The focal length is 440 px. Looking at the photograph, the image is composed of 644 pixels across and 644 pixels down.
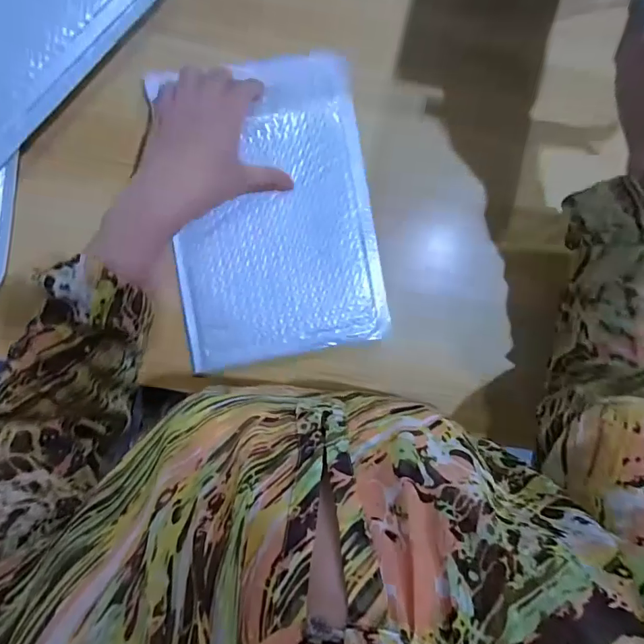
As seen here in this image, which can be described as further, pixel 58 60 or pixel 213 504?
pixel 58 60

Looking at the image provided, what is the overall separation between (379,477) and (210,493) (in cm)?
8.5

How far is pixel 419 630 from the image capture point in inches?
6.74

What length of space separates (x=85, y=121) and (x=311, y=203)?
217 millimetres

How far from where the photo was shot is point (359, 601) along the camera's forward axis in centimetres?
17.9

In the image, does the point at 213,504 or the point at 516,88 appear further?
the point at 516,88

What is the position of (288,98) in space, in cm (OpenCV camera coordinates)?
(-3.0, -20.4, 38.2)

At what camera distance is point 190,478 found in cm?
22.8

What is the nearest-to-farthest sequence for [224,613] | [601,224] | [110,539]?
[224,613], [110,539], [601,224]

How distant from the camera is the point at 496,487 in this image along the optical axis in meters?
0.264

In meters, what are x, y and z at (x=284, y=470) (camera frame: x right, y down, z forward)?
(-0.019, 0.075, 0.240)

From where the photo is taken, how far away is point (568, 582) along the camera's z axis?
20.2 centimetres

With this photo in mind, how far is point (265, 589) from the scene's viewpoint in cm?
18.2

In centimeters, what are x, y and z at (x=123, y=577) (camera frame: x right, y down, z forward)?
(-8.1, 10.2, 19.2)

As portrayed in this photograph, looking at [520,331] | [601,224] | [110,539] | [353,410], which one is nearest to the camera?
[110,539]

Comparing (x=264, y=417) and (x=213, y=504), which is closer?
(x=213, y=504)

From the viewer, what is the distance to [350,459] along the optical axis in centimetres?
24.8

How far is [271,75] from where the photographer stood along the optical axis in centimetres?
37.9

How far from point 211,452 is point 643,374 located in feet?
1.016

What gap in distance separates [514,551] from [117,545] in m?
0.176

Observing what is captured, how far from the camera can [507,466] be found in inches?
12.09

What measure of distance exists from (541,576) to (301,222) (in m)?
0.296

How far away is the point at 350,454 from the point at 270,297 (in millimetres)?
182
